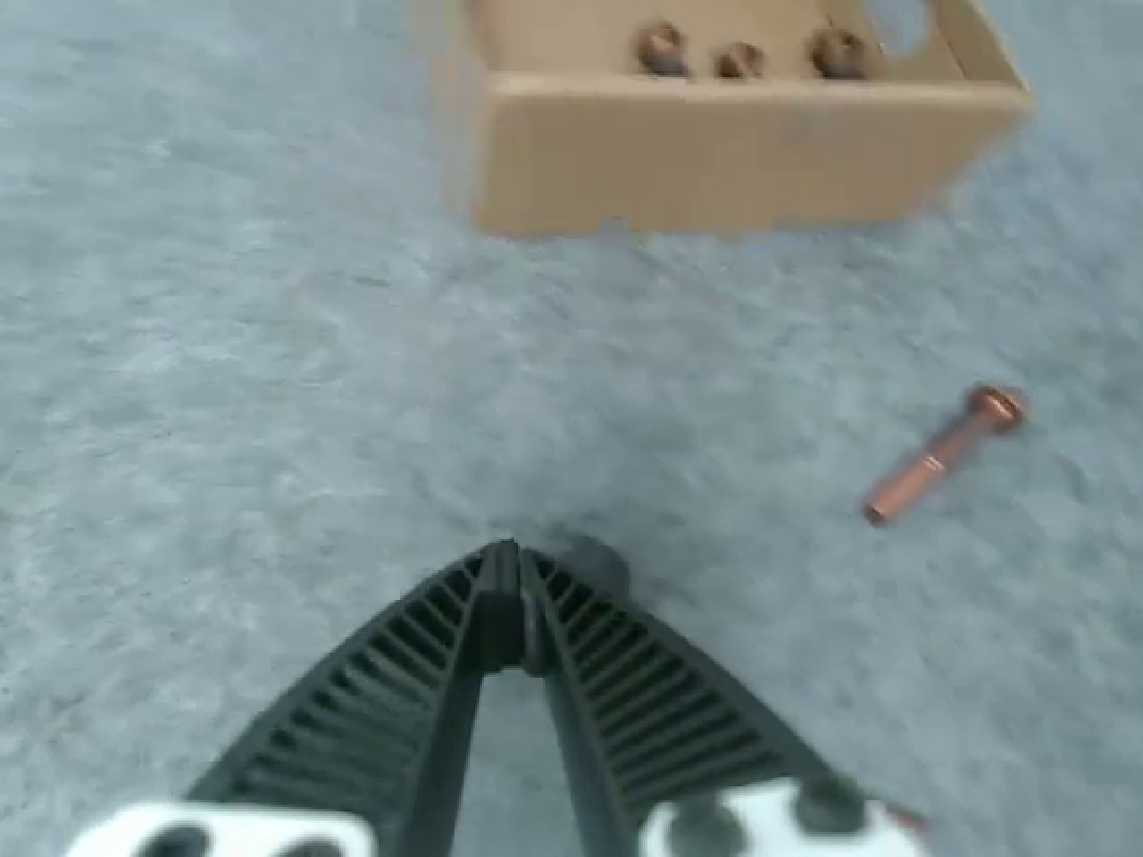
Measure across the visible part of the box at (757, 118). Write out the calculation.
Real span ≈ 20.6 cm
Edge pixels: (440, 118), (1022, 118)
Span in the image = 1022 - 440 = 582 px
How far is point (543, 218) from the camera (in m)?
0.288
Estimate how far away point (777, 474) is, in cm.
27.3
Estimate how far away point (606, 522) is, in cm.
25.3
